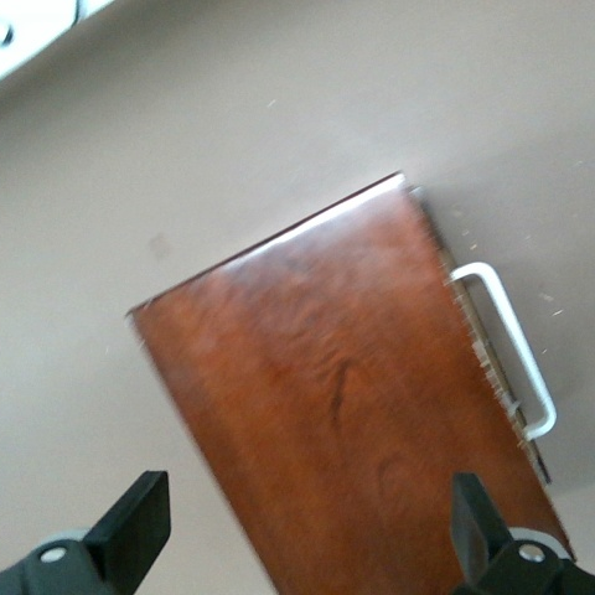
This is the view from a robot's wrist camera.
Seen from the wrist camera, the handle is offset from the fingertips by 12.8 cm right.
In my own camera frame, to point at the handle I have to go up.
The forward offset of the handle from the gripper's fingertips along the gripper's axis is 25.3 cm.
